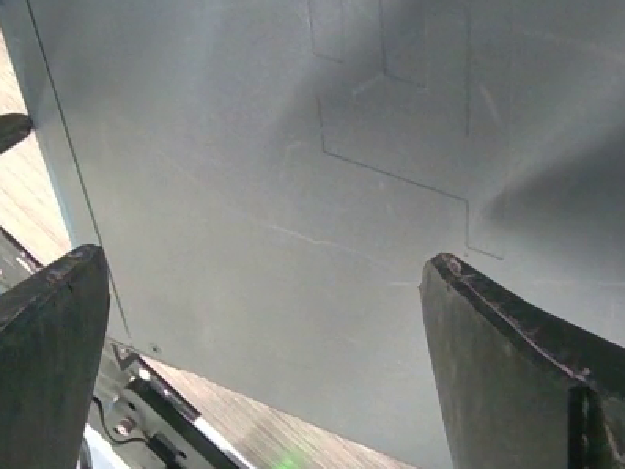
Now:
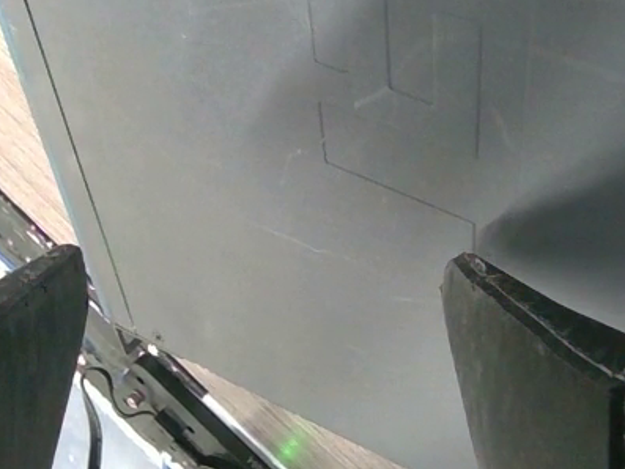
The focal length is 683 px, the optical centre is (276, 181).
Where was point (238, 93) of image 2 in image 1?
[239, 90]
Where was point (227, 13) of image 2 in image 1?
[230, 12]
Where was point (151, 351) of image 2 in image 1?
[143, 375]
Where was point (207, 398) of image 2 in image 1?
[198, 422]
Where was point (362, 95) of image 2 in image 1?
[359, 82]
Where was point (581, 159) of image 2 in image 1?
[564, 129]
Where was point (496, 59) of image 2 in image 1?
[483, 39]
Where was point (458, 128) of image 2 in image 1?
[450, 108]
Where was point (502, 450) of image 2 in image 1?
on the gripper
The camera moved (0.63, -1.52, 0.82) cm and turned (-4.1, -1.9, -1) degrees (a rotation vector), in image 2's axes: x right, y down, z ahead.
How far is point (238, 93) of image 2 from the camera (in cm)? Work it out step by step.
Match in image 1: (239, 90)
Lens distortion: small
With the camera's turn undone = (239, 90) rotated by (4.1, 1.9, 1) degrees = (263, 39)
Disparity in y = 39 - 93 = -54 px
Pixels from centre = 39 - 181 = -142 px
Depth = (focal length * move down - pixels from centre * move ahead) / disparity = (683 * (-1.52) - (-142) * 0.82) / (-54) = (-1038.16 - (-116.44)) / (-54) = -921.72 / (-54) = 17.1 cm
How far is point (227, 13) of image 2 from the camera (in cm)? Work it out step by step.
Match in image 1: (230, 12)
Lens distortion: small
With the camera's turn undone = (230, 12) rotated by (4.1, 1.9, 1) degrees = (255, -41)
Disparity in y = -41 - 13 = -54 px
Pixels from centre = -41 - 181 = -222 px
Depth = (focal length * move down - pixels from centre * move ahead) / disparity = (683 * (-1.52) - (-222) * 0.82) / (-54) = (-1038.16 - (-182.04)) / (-54) = -856.12 / (-54) = 15.9 cm
